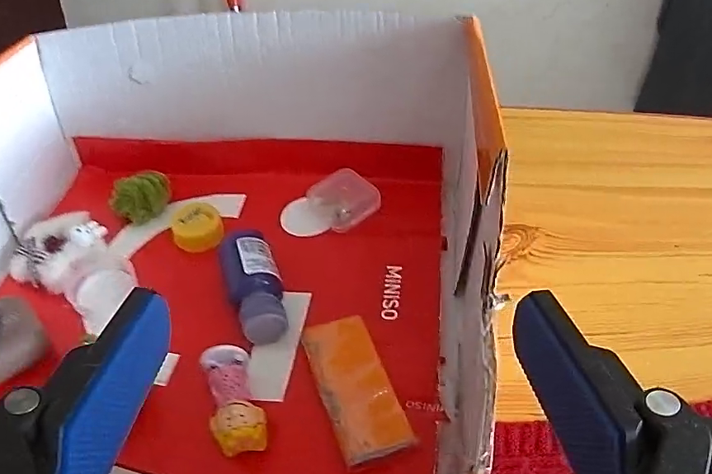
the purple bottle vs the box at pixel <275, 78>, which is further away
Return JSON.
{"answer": "box"}
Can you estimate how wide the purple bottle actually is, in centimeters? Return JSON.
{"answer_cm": 2.6}
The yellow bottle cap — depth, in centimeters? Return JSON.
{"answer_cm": 28.1}
